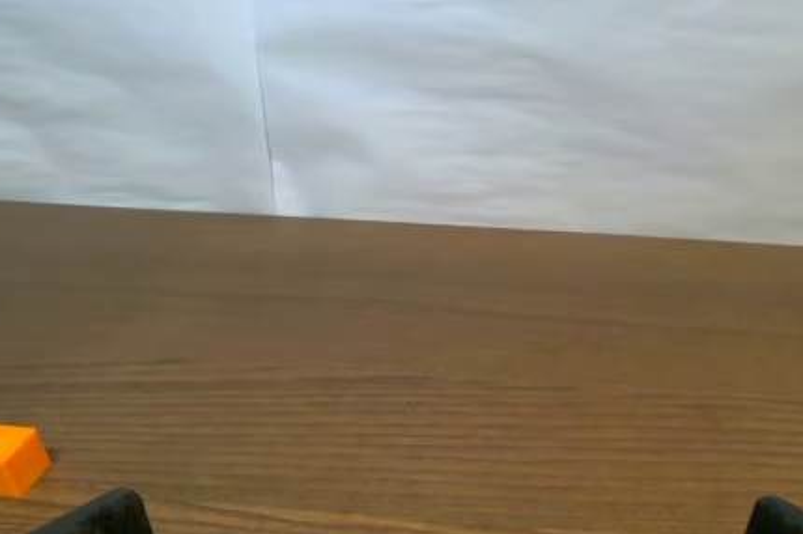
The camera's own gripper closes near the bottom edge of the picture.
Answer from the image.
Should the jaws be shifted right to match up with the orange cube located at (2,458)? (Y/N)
N.
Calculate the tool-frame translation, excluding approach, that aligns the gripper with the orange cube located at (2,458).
0.230 m to the left, 0.126 m down.
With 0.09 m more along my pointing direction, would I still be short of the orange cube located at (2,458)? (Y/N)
Y.
